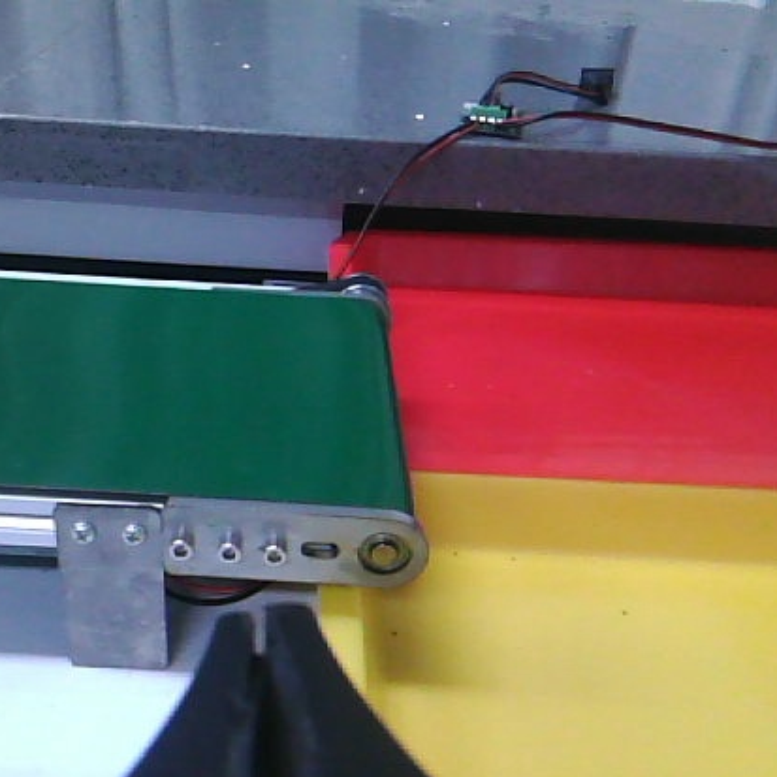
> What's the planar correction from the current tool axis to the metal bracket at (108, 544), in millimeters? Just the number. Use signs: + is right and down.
-49, 65
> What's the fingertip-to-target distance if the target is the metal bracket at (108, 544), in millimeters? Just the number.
182
